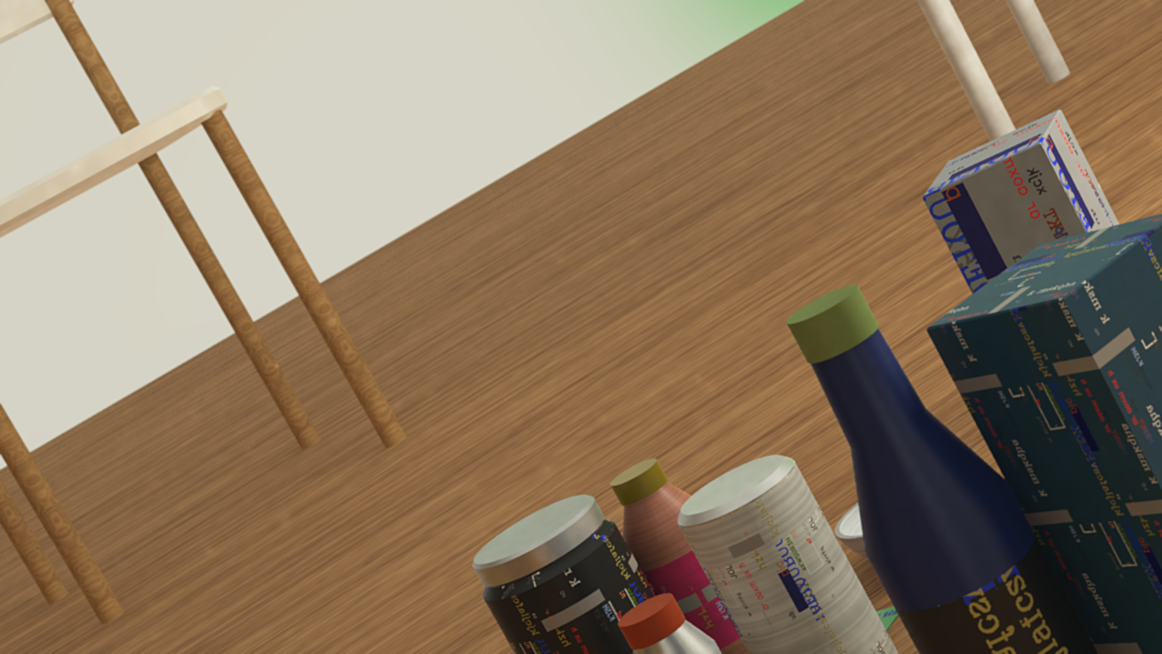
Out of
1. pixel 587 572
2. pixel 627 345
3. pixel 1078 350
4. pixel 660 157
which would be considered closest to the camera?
pixel 1078 350

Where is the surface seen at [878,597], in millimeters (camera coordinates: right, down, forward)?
(165, 150, 1279)

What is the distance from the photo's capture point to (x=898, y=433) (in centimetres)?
85.4

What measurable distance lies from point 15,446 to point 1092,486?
1.85 m

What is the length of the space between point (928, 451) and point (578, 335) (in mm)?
1880

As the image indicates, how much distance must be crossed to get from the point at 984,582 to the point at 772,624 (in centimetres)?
29.5

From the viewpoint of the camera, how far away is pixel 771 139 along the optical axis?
3582 mm

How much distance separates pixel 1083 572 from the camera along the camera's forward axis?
876 millimetres

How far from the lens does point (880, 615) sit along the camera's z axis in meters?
1.25

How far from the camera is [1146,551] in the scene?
843mm

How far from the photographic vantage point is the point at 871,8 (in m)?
4.88

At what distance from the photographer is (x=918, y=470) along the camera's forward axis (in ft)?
2.79

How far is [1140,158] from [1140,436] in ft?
4.09

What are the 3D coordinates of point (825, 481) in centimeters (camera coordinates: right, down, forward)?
(16.5, 10.5, 156.1)

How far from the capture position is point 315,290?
264.8 cm

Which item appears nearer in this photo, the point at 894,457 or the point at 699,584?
the point at 894,457

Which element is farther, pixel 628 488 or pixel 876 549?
pixel 628 488

